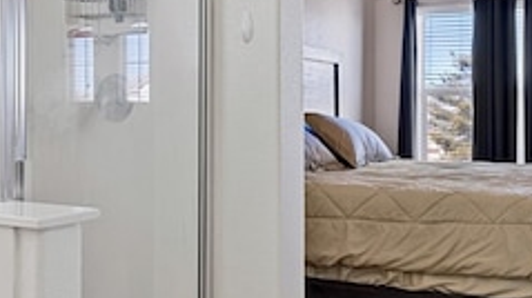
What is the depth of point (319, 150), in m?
4.18
